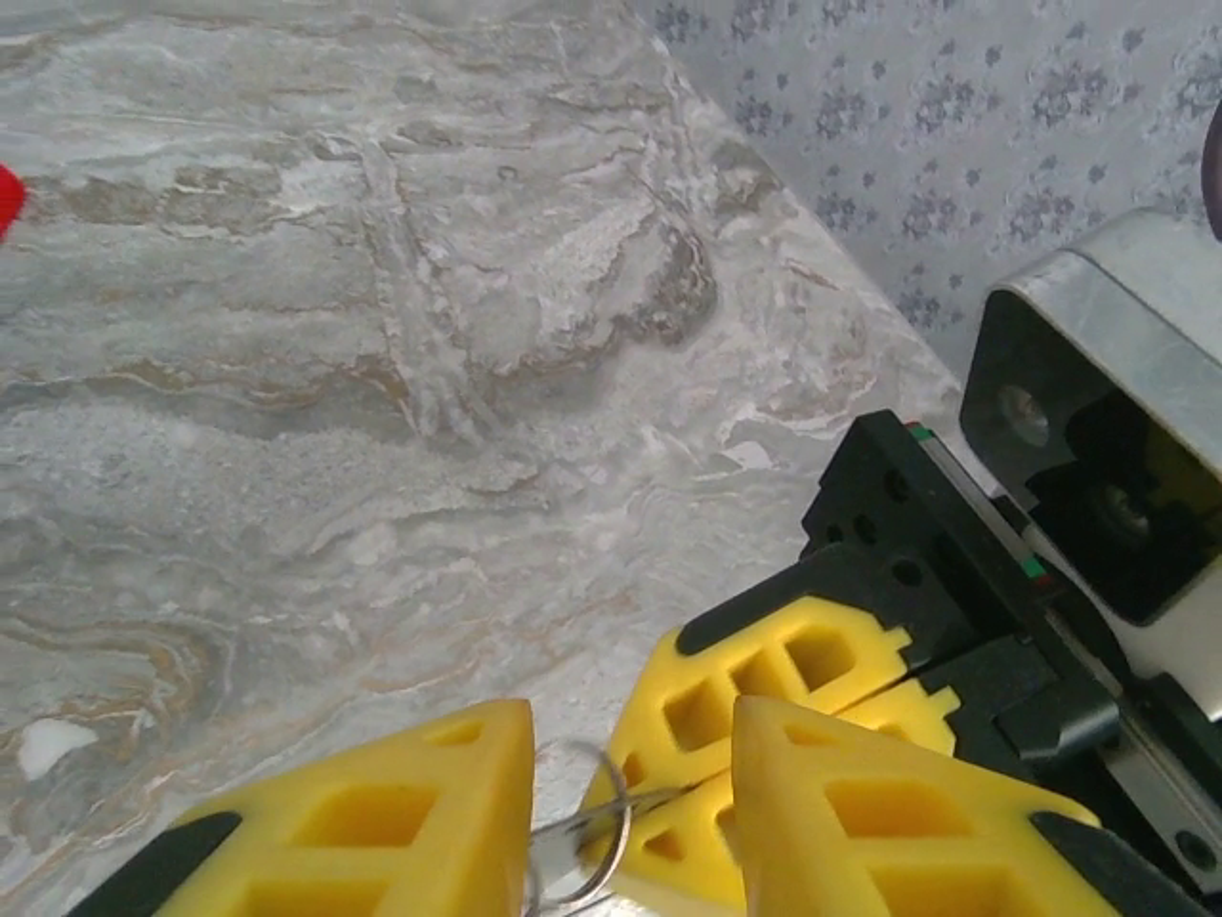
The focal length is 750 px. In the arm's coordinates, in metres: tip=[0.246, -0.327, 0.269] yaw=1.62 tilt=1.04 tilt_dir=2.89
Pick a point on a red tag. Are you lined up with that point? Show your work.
Red tag: pixel (6, 211)
Where the gripper would land if lowered straight down: (342, 840)
Error right in the image ≈ -0.186 m
Error up in the image ≈ 0.236 m
Image right, in the arm's axes = (cos(yaw), sin(yaw)) = (cos(1.62), sin(1.62)) = (-0.049, 0.999)
Image up, in the arm's axes = (-sin(yaw), cos(yaw)) = (-0.999, -0.049)
Move = error right × image right + error up × image up = -0.186 × (-0.049, 0.999) + 0.236 × (-0.999, -0.049) = (-0.227, -0.197) m
Target = tip + move = (0.246, -0.327) + (-0.227, -0.197) = (0.019, -0.524) m
Length of the move = √((-0.227)² + (-0.197)²) = 0.301 m
Lined up (within 0.02 m)? 0.301 ≥ 0.02, so no
